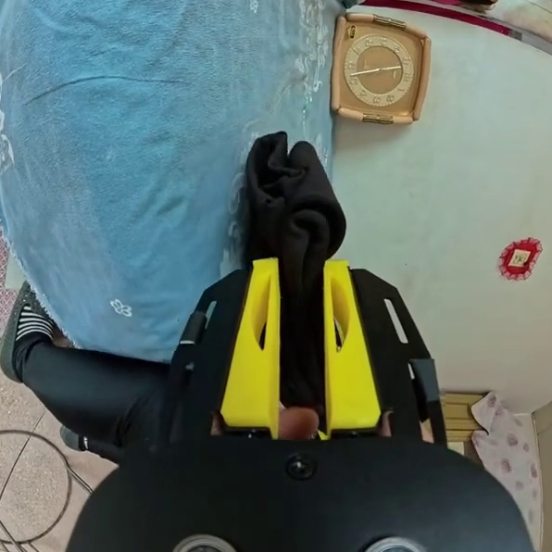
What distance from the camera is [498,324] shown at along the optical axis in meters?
1.37

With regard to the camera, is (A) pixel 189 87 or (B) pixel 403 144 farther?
(B) pixel 403 144

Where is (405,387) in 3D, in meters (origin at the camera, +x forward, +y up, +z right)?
(0.065, -0.032, 0.037)

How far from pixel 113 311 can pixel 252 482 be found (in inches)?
9.95

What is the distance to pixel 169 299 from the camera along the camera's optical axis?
0.769 ft

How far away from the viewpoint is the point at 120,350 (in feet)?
1.00

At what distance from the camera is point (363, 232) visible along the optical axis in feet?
4.20

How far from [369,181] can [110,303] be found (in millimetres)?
1152

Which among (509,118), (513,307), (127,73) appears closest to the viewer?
(127,73)

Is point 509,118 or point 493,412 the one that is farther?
point 493,412

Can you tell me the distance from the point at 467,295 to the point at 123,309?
1705mm

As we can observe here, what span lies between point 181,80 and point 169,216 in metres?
0.11

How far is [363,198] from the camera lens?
1.17m

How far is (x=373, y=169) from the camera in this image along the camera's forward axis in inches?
41.94

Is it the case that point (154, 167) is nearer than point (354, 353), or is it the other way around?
point (354, 353)

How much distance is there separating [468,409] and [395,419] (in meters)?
2.84

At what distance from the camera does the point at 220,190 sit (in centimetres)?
25.1

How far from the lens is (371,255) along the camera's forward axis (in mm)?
1357

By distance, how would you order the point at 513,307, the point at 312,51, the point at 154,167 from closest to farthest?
the point at 154,167 < the point at 312,51 < the point at 513,307

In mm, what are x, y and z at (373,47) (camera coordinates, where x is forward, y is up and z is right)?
(674, 818, 328)

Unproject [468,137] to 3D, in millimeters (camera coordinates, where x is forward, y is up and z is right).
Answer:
(829, 597, 809)

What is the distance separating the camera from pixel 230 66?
8.42 inches

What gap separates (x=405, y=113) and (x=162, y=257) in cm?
106.4
